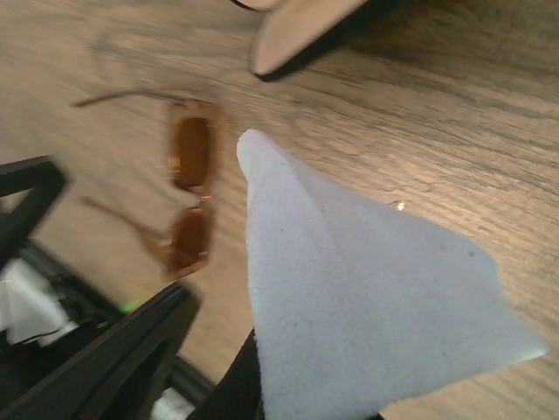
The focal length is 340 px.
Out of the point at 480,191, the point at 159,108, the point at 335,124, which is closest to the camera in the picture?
the point at 480,191

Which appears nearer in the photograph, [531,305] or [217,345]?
[531,305]

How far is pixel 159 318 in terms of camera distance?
98 millimetres

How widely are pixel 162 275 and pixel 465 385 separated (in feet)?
0.91

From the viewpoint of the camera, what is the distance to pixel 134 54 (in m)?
0.28

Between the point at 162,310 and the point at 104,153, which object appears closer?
the point at 162,310

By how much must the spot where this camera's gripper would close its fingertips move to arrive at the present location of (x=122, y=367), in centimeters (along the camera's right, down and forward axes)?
(-4.3, 0.8, -0.5)

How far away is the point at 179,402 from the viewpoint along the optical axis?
0.40 meters

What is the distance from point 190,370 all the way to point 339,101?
0.33 m

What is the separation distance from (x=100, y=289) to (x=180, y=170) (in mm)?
271

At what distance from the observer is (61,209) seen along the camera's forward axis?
0.41 meters

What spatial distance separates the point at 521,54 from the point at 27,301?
2.294 feet

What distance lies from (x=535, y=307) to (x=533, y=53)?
0.13m

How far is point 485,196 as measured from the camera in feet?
0.59

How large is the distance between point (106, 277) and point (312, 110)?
13.01 inches

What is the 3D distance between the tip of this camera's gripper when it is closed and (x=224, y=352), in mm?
268

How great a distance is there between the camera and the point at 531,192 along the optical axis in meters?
0.17

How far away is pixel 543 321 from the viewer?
18.5cm

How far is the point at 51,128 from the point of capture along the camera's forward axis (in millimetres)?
371

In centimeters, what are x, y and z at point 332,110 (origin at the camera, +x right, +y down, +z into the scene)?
(3.4, -6.1, 21.0)

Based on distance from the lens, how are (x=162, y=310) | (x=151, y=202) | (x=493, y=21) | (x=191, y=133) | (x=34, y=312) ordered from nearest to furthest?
1. (x=162, y=310)
2. (x=493, y=21)
3. (x=191, y=133)
4. (x=151, y=202)
5. (x=34, y=312)

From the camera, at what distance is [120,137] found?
0.32 m

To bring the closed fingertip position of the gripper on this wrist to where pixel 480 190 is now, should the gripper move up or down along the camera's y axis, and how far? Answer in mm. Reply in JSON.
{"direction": "up", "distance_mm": 45}

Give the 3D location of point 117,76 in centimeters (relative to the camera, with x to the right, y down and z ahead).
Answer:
(-14.0, -11.6, 29.5)

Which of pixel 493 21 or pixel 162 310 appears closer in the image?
pixel 162 310

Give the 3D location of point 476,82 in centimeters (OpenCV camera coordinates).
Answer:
(9.9, -6.4, 16.9)

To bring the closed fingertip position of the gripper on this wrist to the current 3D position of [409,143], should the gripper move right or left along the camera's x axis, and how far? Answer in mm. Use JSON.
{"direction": "right", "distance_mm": 73}
